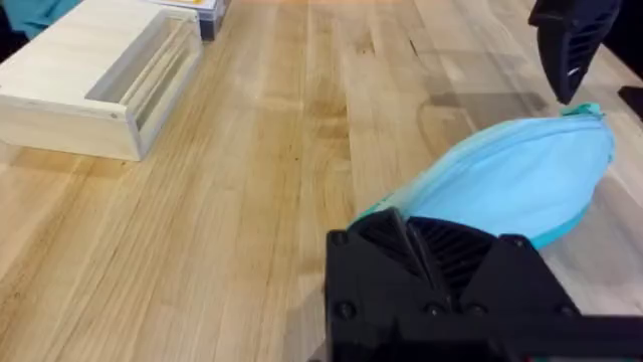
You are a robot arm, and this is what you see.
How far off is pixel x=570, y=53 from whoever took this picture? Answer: roughly 27.2cm
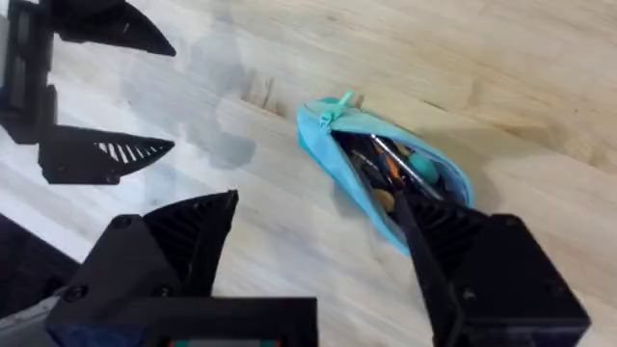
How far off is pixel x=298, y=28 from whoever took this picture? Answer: roughly 47.8cm
